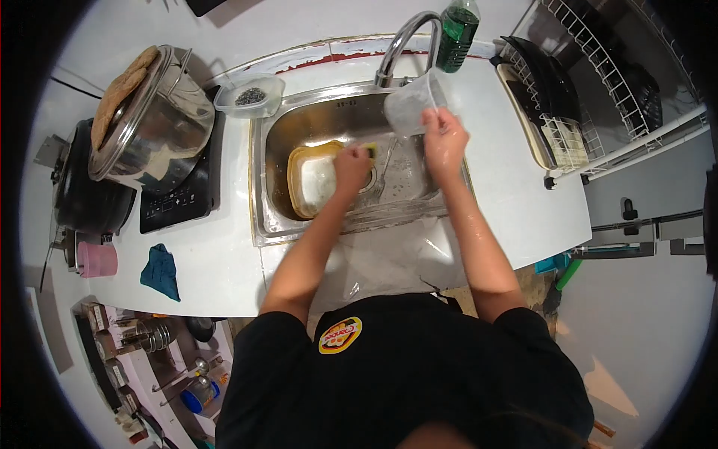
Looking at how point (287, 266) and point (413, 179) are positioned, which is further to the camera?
point (413, 179)

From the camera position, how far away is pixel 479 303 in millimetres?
325

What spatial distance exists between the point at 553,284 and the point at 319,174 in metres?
1.736

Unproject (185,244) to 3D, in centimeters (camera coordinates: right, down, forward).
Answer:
(-45.7, 6.1, 43.5)

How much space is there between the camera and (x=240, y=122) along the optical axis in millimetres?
465

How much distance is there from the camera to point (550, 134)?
0.403 metres

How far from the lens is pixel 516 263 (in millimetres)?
431

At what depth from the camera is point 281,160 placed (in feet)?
1.768

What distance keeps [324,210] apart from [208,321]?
4.226ft

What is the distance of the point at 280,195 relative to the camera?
1.750ft

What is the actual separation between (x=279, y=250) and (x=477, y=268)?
14.33 inches

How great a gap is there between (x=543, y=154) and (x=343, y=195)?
1.648 feet

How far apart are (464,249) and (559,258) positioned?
4.704ft

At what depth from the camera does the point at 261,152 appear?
46.9 cm

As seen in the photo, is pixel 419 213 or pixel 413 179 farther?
pixel 413 179

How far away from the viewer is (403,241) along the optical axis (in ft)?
1.425

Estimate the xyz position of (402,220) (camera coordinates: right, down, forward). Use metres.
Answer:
(0.064, 0.001, 0.443)

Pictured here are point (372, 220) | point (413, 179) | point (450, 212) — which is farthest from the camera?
point (413, 179)

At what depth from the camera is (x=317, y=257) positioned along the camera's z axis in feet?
1.163

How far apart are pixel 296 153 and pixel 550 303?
181.0 cm

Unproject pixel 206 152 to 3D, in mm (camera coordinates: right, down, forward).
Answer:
(-350, -146, 389)

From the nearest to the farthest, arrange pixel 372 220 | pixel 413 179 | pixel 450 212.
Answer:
1. pixel 450 212
2. pixel 372 220
3. pixel 413 179
